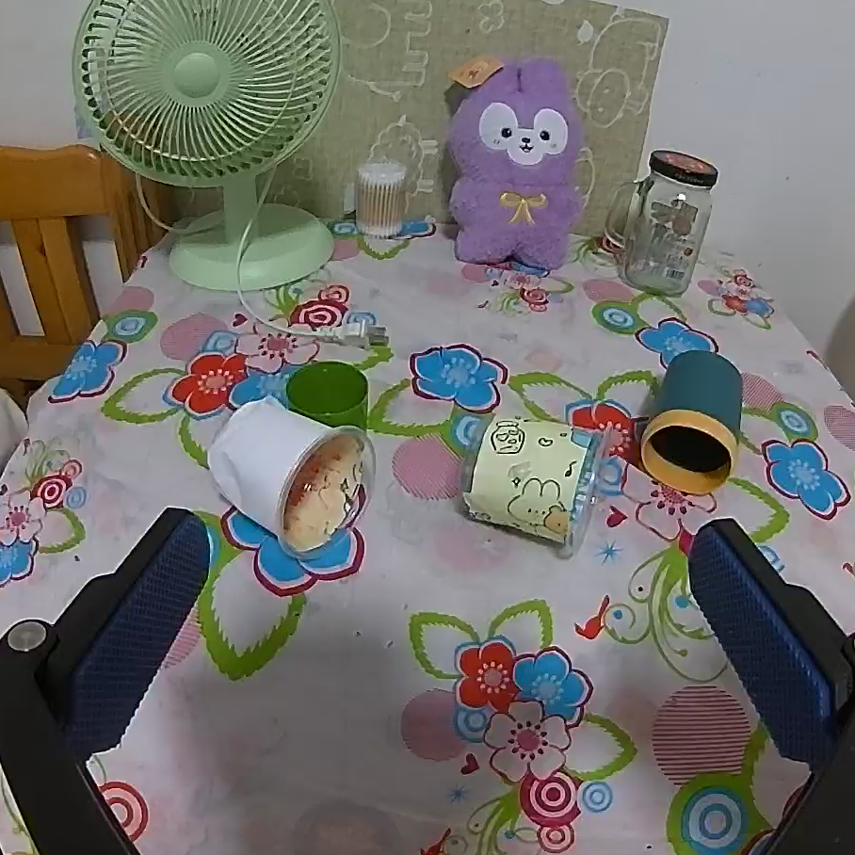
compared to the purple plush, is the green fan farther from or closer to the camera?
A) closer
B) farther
A
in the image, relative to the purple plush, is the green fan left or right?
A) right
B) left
B
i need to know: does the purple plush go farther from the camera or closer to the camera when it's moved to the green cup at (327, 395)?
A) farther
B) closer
B
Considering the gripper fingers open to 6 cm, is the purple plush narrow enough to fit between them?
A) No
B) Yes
A
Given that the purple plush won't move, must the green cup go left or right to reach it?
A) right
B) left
A
